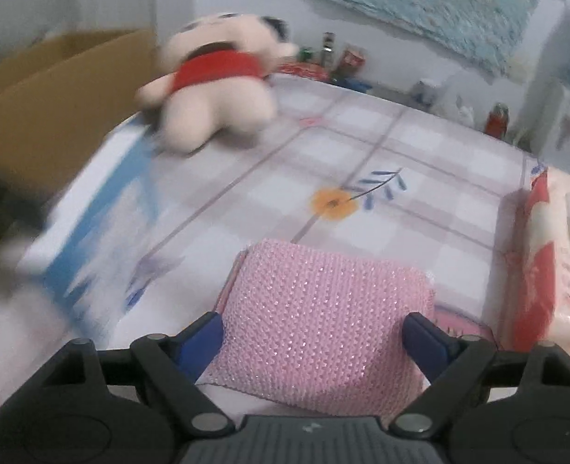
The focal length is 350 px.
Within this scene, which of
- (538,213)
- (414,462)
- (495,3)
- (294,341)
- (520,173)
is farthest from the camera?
(495,3)

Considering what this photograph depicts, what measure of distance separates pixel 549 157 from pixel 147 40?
1.469 m

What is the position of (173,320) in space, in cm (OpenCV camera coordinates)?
(-6.5, 5.0, 18.9)

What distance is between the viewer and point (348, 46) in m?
1.579

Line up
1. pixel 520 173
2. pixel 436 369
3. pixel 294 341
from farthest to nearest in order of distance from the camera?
pixel 520 173, pixel 294 341, pixel 436 369

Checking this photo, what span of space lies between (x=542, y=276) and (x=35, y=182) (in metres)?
0.406

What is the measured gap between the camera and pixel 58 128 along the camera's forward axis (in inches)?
10.48

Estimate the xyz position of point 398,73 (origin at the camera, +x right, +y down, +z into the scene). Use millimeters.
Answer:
(545, -795, 1532)

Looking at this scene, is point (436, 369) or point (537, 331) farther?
point (537, 331)

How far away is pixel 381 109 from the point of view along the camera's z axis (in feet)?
1.233

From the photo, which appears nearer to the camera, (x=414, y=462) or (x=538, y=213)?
(x=414, y=462)

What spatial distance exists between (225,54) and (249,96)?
58mm

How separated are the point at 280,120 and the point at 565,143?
131.3 centimetres

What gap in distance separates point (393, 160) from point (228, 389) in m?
0.245

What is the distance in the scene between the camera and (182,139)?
28.8 centimetres

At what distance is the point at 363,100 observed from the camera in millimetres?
389

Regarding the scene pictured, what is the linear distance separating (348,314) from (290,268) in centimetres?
3.6

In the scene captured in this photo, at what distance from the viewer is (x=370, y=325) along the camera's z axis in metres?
0.141

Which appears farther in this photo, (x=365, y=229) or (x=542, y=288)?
(x=365, y=229)

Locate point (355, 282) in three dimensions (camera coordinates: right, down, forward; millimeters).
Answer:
(32, 23, 156)

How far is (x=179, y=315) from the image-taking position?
0.627 ft

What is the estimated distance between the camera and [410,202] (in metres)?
0.265

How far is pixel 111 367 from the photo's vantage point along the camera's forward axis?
0.283 feet
